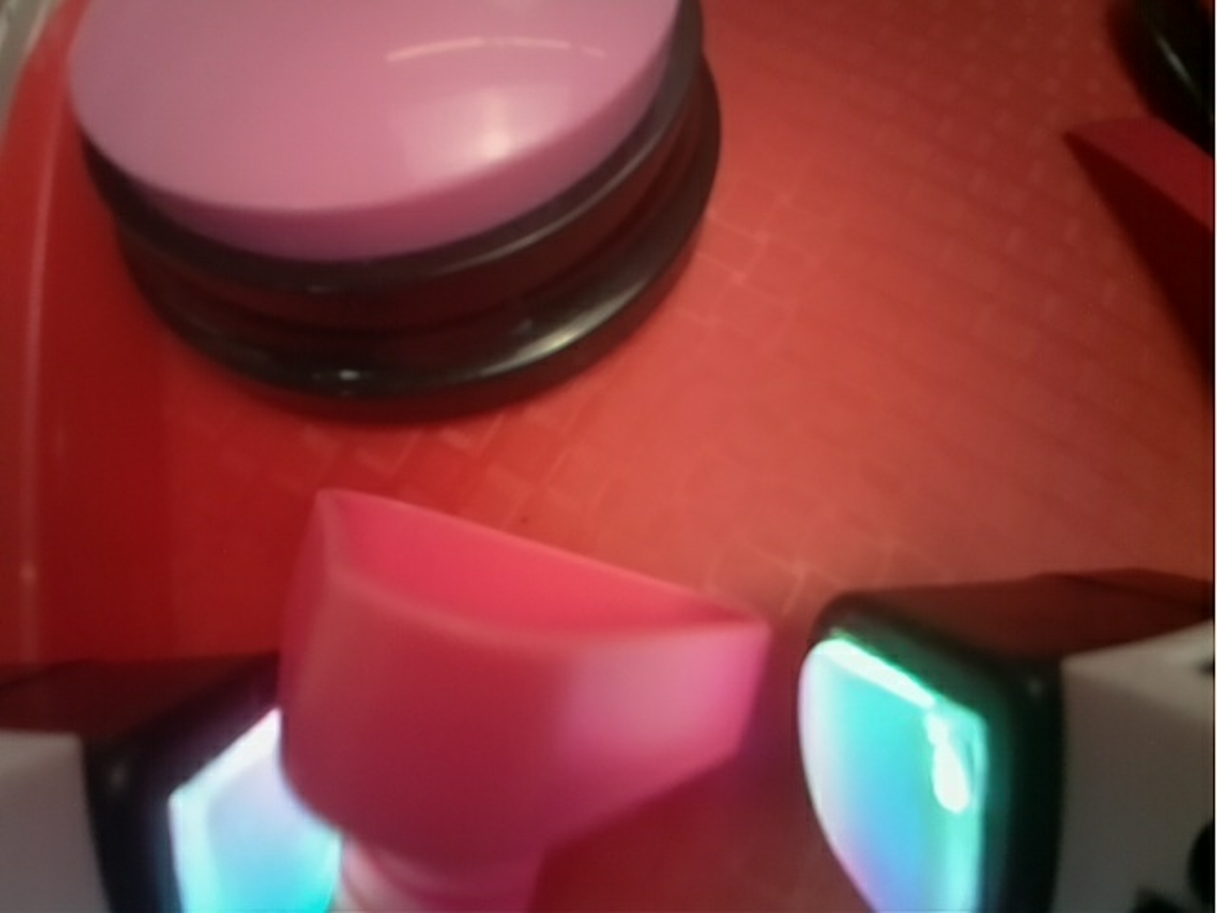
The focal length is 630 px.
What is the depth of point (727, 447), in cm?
7.9
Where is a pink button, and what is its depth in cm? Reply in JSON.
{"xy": [293, 128], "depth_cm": 5.4}
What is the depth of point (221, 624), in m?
0.073
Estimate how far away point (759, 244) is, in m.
0.088
